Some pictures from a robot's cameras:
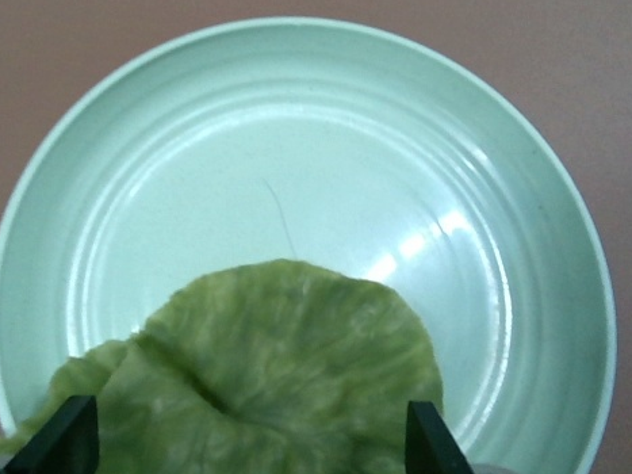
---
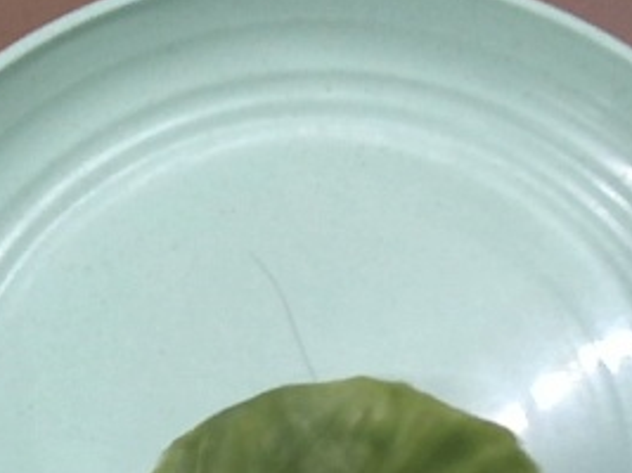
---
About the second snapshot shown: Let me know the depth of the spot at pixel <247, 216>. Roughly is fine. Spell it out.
Twenty centimetres.
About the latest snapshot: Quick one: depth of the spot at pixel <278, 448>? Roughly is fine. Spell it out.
Sixteen centimetres.
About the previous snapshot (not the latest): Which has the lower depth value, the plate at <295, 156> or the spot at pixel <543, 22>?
The plate at <295, 156>.
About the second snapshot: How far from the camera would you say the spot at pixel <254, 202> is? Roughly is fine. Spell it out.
Twenty centimetres.
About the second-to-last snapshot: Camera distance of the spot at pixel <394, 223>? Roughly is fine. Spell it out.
Twenty centimetres.
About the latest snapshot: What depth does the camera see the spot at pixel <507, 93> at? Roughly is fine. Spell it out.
Twenty centimetres.
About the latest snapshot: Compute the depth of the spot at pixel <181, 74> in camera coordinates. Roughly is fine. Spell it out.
Twenty centimetres.
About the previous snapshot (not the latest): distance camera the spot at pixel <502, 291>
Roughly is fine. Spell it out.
Nineteen centimetres.
